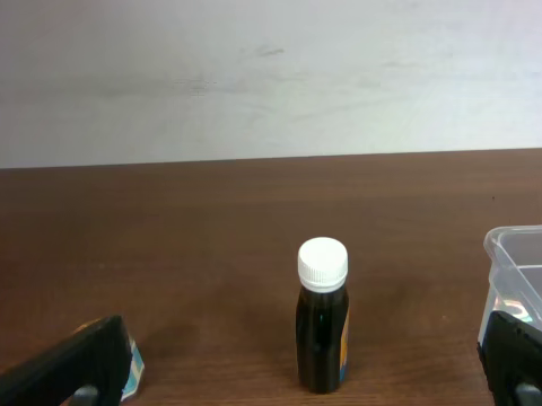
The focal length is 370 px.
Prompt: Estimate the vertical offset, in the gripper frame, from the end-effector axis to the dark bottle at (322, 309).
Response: Down: 0.082 metres

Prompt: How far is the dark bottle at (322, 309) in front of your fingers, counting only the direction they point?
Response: Around 0.099 metres

